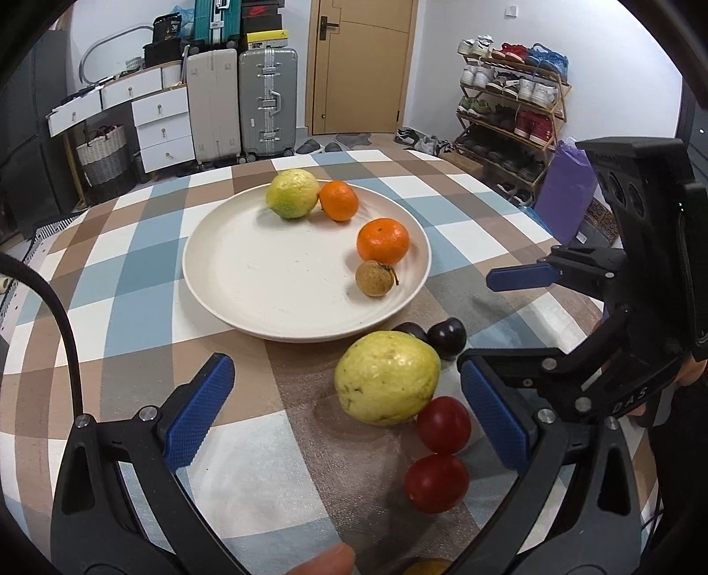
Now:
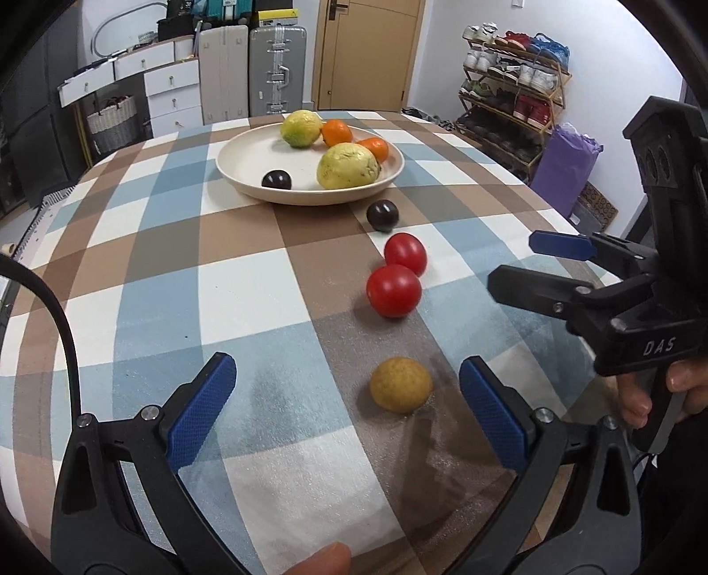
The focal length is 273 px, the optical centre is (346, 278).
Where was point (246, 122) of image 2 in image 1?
[229, 174]
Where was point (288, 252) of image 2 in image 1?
[289, 415]
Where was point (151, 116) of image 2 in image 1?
[141, 147]
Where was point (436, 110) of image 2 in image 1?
[433, 130]
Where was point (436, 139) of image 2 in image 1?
[451, 185]
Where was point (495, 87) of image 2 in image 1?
[494, 103]
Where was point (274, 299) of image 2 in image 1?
[281, 487]
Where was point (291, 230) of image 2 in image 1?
[290, 375]
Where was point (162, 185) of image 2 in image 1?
[129, 278]
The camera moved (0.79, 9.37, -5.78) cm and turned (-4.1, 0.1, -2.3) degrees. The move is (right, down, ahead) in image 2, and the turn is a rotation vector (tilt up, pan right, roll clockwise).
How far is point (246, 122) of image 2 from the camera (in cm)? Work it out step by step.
In image 1: (229, 174)
Lens distortion: too large to triangulate
Depth: about 44.7 cm
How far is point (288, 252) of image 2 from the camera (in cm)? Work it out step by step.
In image 1: (289, 415)
Lens distortion: too large to triangulate
Depth: about 21.5 cm
